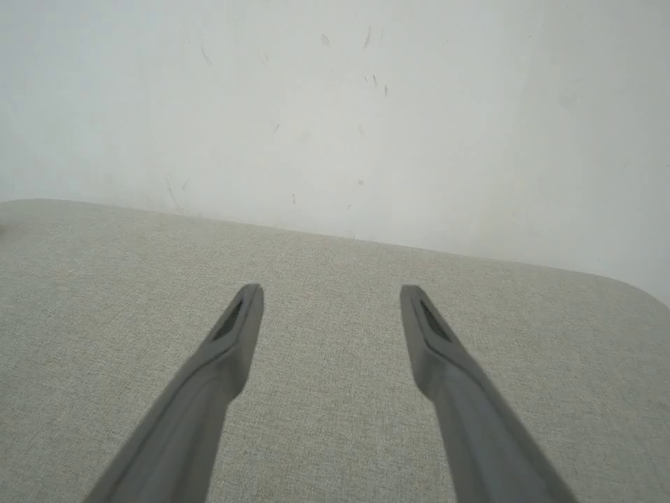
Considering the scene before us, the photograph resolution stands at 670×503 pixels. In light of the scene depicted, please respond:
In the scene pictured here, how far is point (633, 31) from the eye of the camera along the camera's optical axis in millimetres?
452

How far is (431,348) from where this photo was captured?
0.083 m

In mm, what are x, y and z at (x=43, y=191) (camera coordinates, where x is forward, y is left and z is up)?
(810, 695, 145)

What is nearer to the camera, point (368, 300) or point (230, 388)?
point (230, 388)

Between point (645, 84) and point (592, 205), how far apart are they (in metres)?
0.181

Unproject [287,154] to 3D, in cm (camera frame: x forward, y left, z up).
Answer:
(63.9, 8.7, 17.6)

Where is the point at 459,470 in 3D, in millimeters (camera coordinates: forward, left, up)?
(64, -25, -44)

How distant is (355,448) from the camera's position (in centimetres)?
22.5

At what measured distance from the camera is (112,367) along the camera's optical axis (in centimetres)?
27.0

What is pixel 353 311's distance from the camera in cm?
34.7

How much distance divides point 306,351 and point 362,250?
8.49 inches

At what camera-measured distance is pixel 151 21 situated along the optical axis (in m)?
0.583

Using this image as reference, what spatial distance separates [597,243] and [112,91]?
3.036 feet

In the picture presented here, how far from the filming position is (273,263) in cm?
42.9

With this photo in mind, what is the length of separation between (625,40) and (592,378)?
0.462m

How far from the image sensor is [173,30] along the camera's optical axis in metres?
0.582

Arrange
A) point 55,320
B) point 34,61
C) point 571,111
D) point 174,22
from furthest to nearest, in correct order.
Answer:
1. point 34,61
2. point 174,22
3. point 571,111
4. point 55,320

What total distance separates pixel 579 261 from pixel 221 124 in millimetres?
694

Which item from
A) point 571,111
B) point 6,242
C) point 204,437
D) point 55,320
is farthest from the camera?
point 571,111

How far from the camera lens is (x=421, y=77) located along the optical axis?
1.757 feet

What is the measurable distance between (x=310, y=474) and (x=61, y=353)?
23.7 cm

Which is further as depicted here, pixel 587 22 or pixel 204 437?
pixel 587 22

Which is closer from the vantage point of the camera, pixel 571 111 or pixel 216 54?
pixel 571 111
